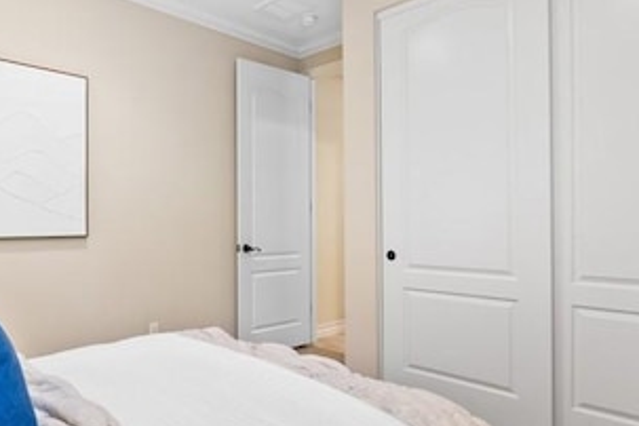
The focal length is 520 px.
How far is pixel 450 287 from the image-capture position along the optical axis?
289cm

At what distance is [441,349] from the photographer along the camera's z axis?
293 cm

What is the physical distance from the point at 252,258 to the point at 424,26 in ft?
6.58

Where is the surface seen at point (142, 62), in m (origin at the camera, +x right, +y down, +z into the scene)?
(-1.18, -0.99, 3.25)

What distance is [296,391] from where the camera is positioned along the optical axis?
1.46 m

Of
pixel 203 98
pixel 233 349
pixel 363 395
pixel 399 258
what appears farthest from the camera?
pixel 203 98

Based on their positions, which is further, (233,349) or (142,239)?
(142,239)

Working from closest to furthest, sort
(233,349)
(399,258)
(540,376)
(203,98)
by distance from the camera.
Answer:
(233,349), (540,376), (399,258), (203,98)

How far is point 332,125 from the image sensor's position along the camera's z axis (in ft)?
16.6

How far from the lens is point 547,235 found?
2.57 meters

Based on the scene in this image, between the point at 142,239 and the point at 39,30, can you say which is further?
the point at 142,239

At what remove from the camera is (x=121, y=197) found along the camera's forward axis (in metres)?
3.14

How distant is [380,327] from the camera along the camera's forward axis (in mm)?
3159

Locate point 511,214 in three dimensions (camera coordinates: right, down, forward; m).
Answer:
(0.91, 0.00, 2.68)

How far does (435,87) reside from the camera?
2.94 m

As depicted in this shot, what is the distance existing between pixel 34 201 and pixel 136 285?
0.85m

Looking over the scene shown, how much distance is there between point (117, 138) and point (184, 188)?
1.98ft

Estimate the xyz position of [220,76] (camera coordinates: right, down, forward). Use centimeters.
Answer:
(-76, -102, 377)

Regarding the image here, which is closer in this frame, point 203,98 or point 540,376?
point 540,376

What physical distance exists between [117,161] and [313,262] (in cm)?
193

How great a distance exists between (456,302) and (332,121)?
8.72 ft

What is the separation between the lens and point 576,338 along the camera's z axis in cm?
252

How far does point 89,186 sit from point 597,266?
2.68 metres
